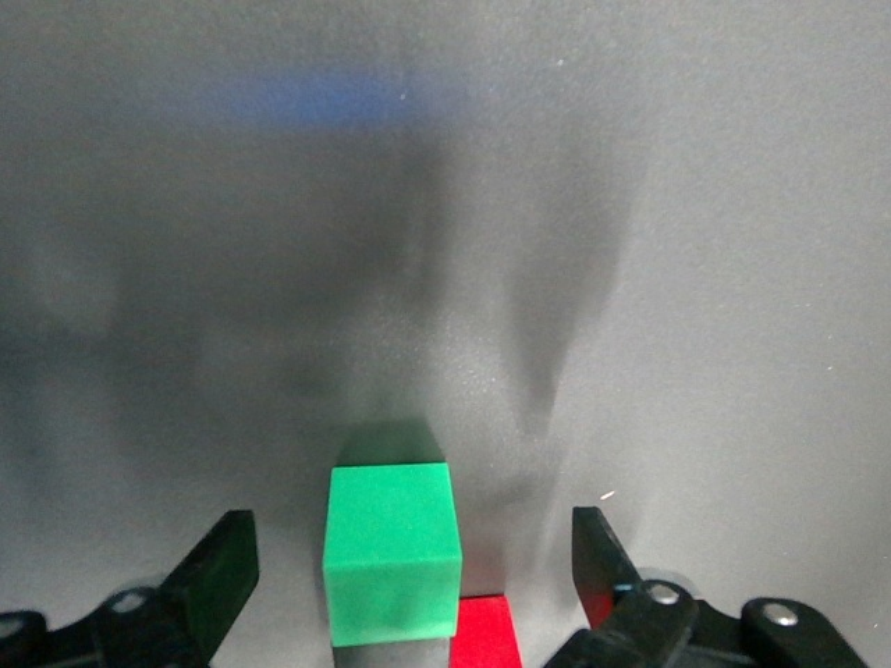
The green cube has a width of 0.033 meters.
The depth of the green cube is 0.129 meters.
